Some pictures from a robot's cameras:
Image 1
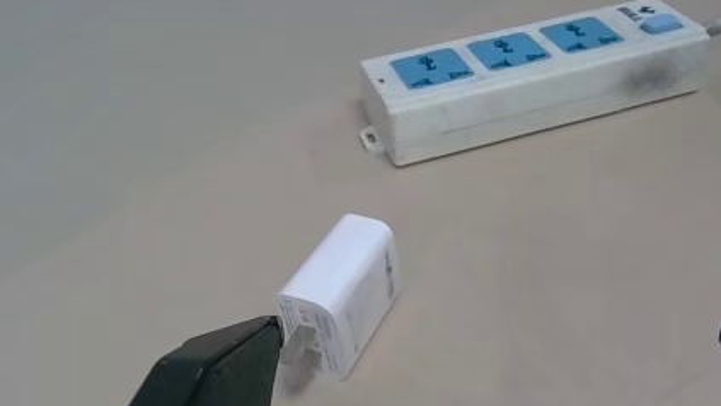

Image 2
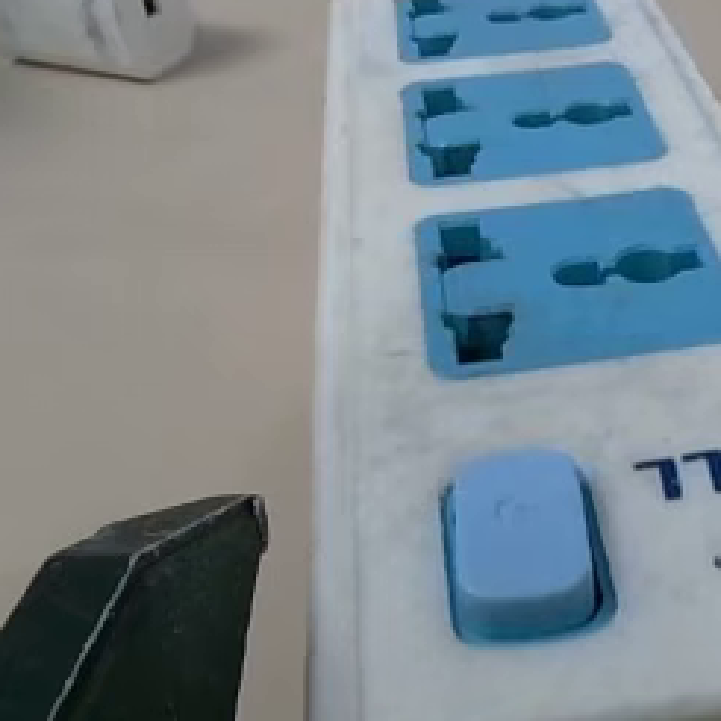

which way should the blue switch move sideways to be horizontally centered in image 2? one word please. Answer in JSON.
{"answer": "left"}

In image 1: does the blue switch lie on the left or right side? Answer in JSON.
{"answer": "right"}

